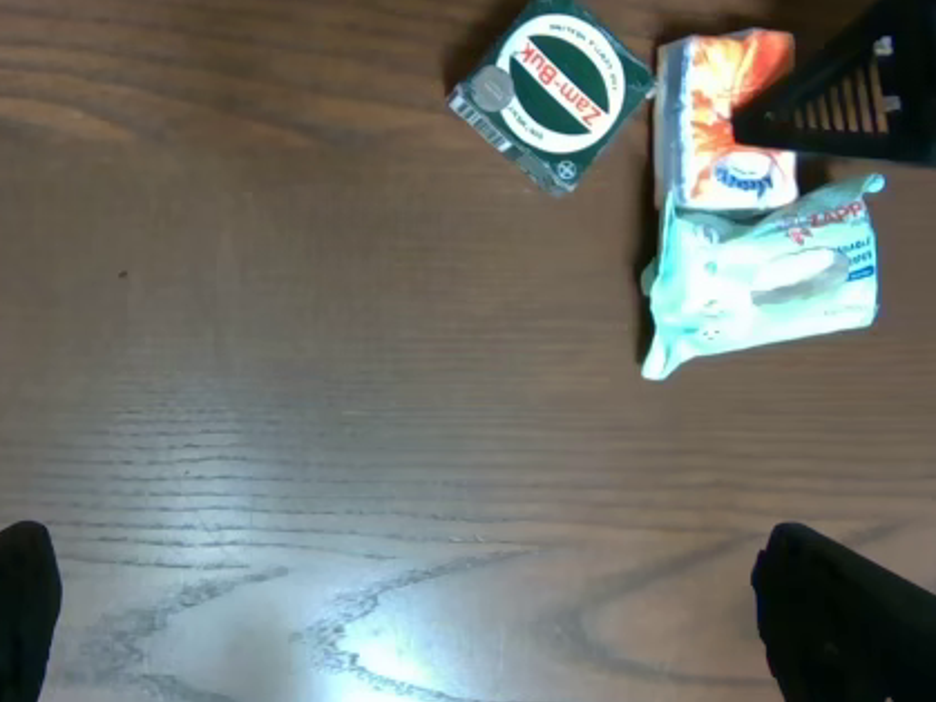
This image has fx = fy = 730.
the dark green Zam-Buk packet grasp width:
2.4 inches
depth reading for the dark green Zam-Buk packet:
11.7 inches
